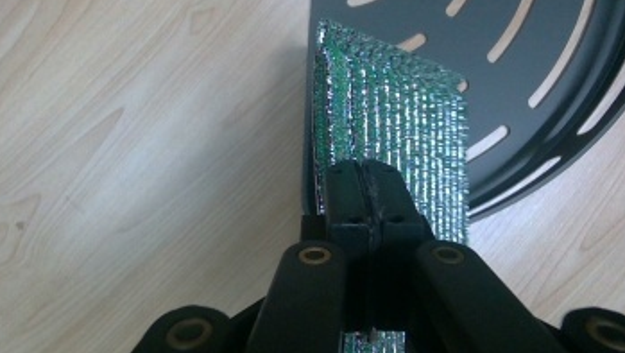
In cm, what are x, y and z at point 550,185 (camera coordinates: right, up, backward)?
(15.6, -0.6, -24.9)

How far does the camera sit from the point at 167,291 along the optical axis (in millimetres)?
239

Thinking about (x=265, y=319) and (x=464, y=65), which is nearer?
(x=265, y=319)

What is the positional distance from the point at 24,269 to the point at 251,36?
0.198 m

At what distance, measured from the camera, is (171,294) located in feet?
0.784

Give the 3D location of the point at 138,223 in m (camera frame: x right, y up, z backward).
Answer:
(-0.106, -0.029, -0.240)

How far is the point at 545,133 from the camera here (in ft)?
0.815

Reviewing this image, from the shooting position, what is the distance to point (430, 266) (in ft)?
0.233

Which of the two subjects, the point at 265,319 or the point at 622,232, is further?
the point at 622,232

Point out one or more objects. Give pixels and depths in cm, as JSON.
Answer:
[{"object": "pouch", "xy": [391, 117], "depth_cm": 14.2}, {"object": "rack", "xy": [554, 74], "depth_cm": 25.2}]

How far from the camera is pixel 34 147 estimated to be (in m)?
0.240

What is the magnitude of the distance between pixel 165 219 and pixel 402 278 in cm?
19.2

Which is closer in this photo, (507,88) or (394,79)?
(394,79)

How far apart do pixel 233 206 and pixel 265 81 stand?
0.081 meters

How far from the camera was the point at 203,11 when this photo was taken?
246mm

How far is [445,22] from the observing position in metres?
0.250

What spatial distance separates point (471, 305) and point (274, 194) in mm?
190

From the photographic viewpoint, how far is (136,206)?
24.0cm
